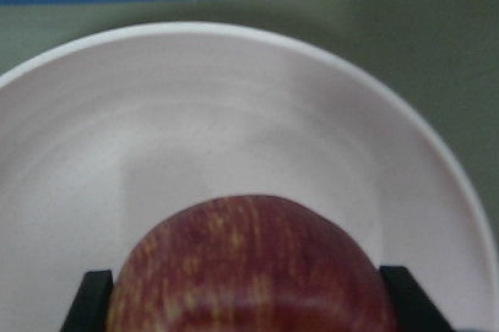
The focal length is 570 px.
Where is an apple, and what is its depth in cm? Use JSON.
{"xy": [245, 289], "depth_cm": 11.7}
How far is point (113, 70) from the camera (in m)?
0.171
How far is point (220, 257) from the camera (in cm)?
12.3
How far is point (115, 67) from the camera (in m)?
0.171
